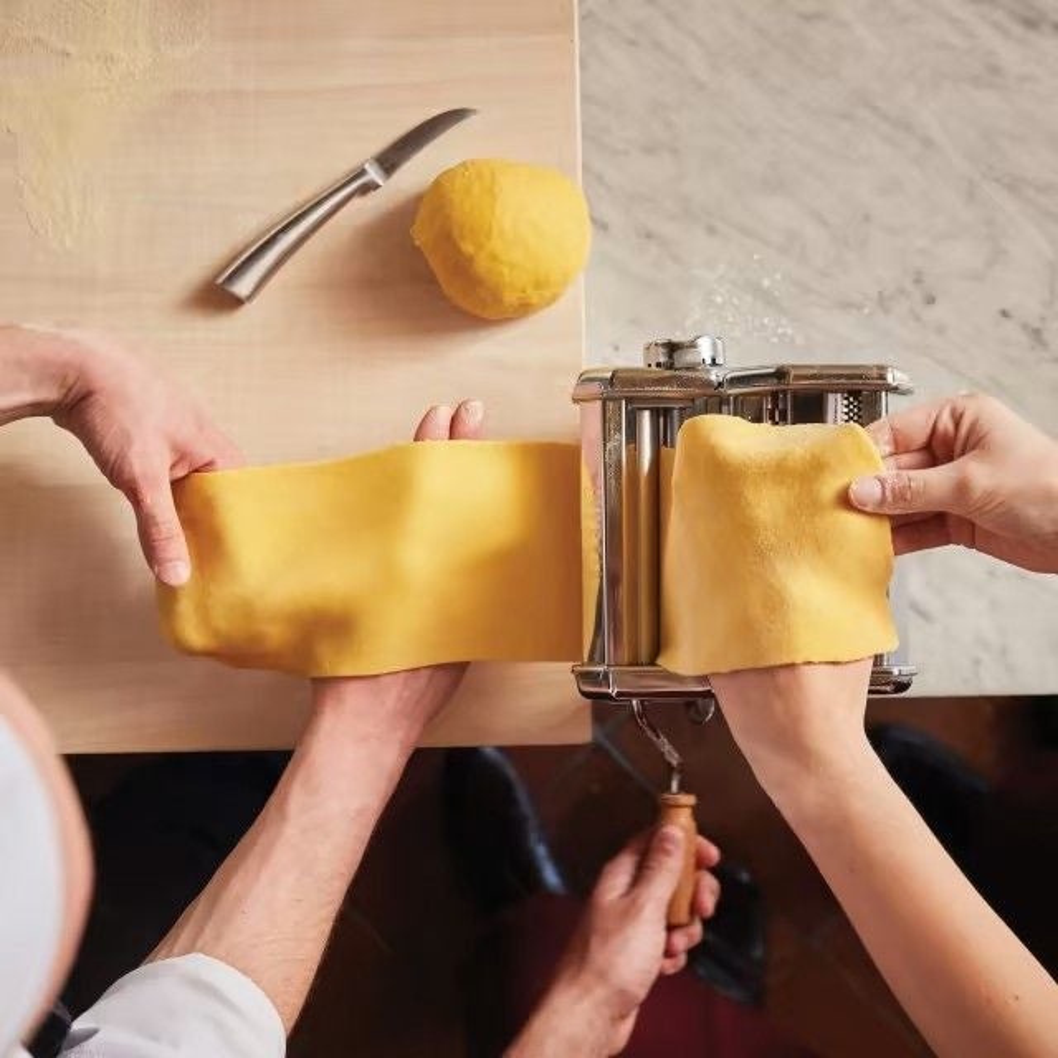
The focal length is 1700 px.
The camera is separated from the pasta machine roller by 0.995 metres.
In camera coordinates, the ball of pasta dough has a depth of 1.032 metres.
Seen from the camera, the paring knife lies at a depth of 1.091 metres.
By my estimate, point 53,696 is 1.087 metres from the camera.
From the viewpoint of this photo, point 10,493 is 1.094 metres away.
From the paring knife at 328,207 to the ball of pasta dough at 503,235 it is 0.131 metres.
